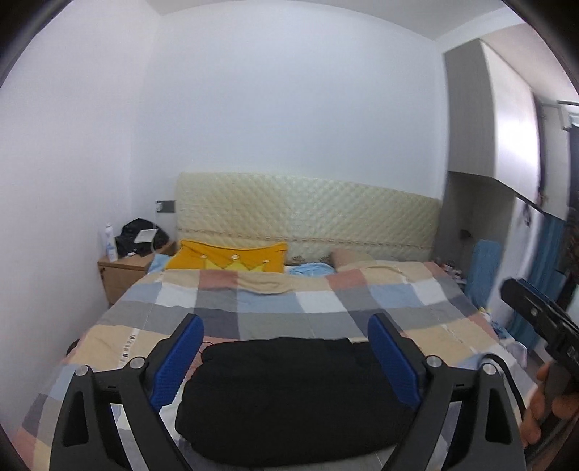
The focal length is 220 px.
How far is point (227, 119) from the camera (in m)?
1.17
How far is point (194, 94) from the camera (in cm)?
108.8
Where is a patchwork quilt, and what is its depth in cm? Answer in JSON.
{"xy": [238, 304], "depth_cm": 87.8}
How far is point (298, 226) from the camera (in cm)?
130.6
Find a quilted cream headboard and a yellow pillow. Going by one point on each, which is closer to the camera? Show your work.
Quilted cream headboard: pixel (234, 210), depth ≈ 126.1 cm
Yellow pillow: pixel (194, 255), depth ≈ 111.9 cm
Depths: 111.9 < 126.1
Closer: yellow pillow
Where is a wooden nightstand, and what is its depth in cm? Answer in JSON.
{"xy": [119, 275], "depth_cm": 103.7}
